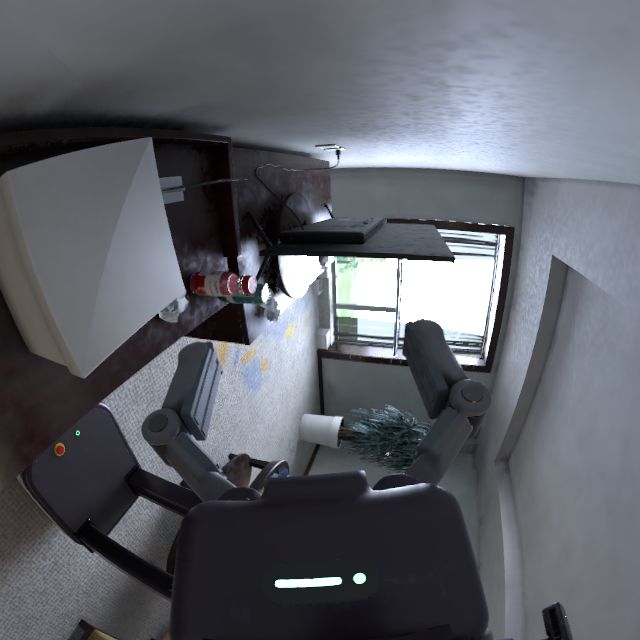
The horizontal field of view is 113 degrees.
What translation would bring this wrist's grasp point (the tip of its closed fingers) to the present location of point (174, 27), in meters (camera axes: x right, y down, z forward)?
(-0.120, -0.259, 0.057)

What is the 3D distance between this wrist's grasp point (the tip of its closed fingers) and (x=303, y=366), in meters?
4.09

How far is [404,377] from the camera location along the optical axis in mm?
4488

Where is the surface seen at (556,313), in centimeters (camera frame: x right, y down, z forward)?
(228.8, -6.3, 256.7)

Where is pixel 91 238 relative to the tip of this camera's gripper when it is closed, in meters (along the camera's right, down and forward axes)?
(-0.243, -0.097, 0.163)

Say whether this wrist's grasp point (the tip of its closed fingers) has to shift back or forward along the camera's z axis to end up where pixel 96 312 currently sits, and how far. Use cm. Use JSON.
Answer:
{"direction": "forward", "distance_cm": 18.1}

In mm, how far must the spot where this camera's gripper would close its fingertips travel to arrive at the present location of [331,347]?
4667

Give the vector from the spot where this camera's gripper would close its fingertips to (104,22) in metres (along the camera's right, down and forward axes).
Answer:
(-0.161, -0.237, 0.012)

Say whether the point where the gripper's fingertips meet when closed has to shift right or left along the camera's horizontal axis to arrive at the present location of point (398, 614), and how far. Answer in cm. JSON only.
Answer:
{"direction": "right", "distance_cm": 1.6}

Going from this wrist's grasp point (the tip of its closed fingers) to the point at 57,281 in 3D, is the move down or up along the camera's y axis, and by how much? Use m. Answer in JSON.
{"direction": "up", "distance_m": 0.048}

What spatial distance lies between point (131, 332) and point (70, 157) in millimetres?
220

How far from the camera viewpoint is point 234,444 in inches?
99.48

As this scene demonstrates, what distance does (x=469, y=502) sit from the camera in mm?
3733

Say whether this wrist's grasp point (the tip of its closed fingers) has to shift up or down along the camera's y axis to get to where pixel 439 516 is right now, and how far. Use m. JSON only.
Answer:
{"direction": "down", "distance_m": 0.025}

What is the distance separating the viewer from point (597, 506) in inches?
53.46

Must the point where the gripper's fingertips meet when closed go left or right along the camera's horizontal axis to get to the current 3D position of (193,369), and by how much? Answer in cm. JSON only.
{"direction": "left", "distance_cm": 3.8}

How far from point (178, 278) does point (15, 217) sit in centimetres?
25.7

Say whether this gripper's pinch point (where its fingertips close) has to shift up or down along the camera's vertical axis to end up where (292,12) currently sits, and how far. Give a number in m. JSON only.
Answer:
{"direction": "up", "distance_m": 0.268}

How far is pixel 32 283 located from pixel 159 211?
0.20m

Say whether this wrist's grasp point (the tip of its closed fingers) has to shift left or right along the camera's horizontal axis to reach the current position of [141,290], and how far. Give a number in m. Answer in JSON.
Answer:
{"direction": "left", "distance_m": 0.222}
